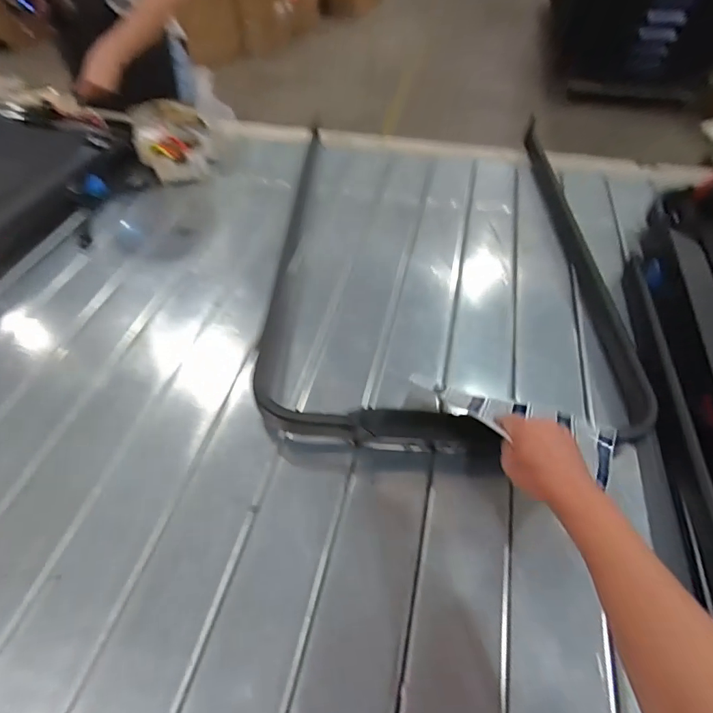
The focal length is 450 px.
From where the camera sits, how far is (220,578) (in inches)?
18.90

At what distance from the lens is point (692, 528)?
517 mm

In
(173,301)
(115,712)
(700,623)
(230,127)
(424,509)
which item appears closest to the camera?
(700,623)

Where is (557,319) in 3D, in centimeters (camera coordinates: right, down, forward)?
(35.0, -6.4, 79.7)

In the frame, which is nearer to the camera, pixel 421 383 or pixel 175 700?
pixel 175 700

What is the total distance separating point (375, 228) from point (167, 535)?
2.414 ft

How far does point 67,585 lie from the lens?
479mm

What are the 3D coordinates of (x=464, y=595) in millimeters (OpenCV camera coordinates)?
(117, 260, 484)

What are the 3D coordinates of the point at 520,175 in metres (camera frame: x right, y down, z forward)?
(0.402, -0.442, 1.131)

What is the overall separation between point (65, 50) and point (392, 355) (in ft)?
4.194

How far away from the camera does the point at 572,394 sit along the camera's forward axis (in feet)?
2.259

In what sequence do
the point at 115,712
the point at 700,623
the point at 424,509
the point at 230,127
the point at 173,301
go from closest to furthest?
1. the point at 700,623
2. the point at 115,712
3. the point at 424,509
4. the point at 173,301
5. the point at 230,127

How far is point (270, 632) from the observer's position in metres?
0.448

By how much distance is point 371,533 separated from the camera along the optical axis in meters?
0.509

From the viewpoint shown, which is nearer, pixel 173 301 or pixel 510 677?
pixel 510 677

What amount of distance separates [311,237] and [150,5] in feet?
2.442

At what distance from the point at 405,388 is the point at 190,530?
0.348 m

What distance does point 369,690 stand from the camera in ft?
1.379

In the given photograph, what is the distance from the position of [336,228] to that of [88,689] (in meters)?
0.858

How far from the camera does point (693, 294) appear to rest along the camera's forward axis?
2.282ft

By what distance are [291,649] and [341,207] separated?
0.876 metres

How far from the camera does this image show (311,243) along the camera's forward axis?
0.912 metres

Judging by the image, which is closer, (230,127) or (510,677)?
(510,677)
